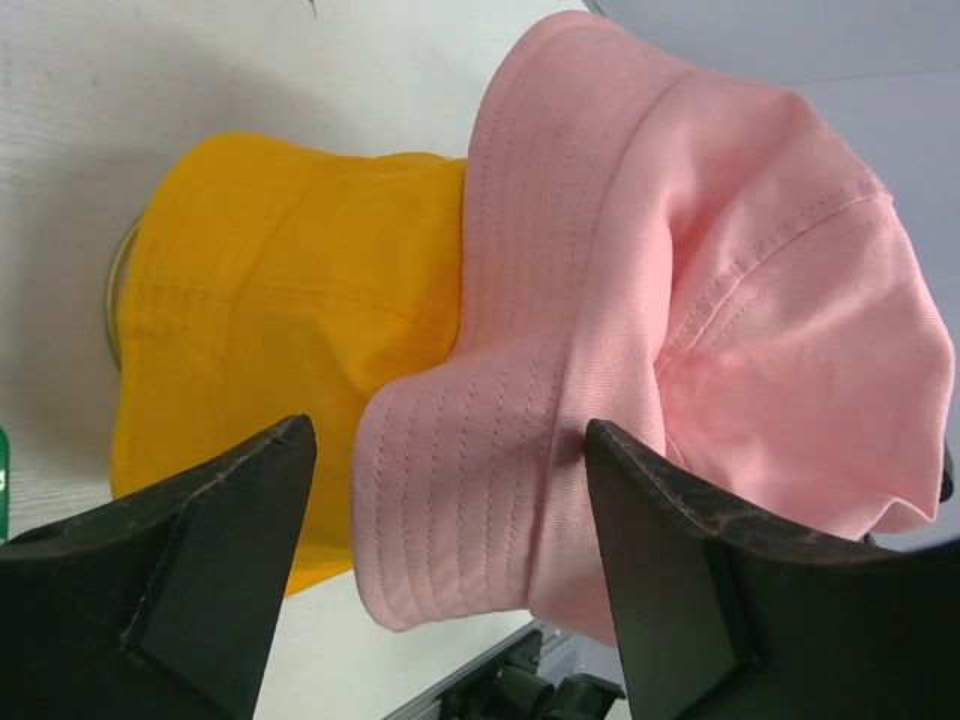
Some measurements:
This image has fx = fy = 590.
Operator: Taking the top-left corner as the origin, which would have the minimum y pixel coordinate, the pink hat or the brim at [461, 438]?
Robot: the pink hat
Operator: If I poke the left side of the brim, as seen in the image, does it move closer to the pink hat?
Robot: yes
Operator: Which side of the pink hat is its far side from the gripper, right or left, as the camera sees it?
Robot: right
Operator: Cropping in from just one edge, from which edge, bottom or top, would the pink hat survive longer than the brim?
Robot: bottom
